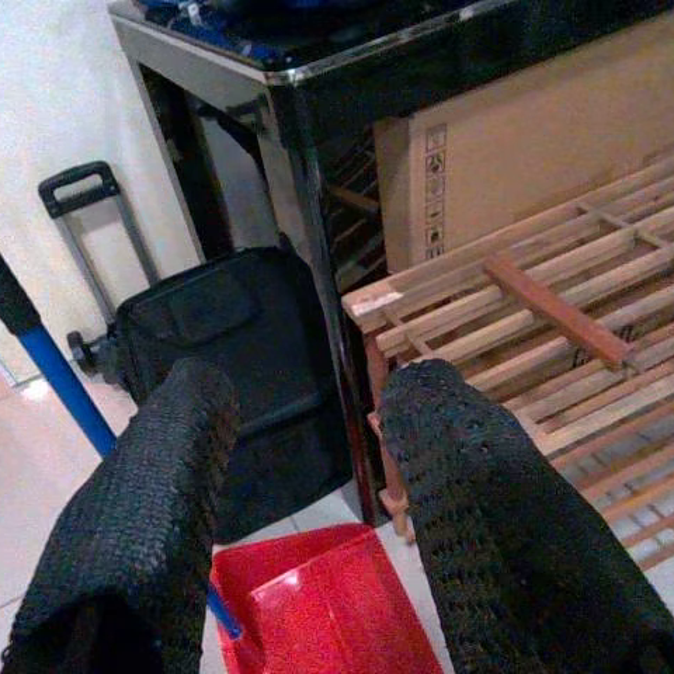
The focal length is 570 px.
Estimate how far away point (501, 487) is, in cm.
6.8
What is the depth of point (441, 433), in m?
0.081
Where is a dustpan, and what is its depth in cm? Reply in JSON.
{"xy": [319, 603], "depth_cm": 81.8}
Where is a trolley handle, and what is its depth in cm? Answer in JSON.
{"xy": [56, 207], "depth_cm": 109.6}
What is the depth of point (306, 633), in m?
0.791
